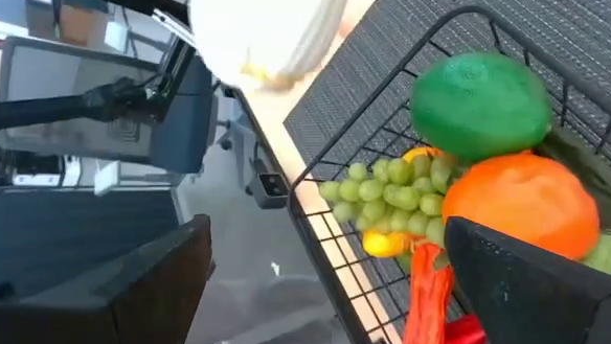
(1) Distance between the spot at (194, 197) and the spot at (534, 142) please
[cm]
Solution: approx. 238.1 centimetres
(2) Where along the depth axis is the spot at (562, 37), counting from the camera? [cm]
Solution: approx. 27.8 centimetres
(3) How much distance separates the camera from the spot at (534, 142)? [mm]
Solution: approx. 193 millimetres
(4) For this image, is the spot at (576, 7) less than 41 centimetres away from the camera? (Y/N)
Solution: Y
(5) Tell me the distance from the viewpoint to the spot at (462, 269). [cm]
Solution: approx. 9.8 centimetres
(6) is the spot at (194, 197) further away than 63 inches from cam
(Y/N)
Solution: Y
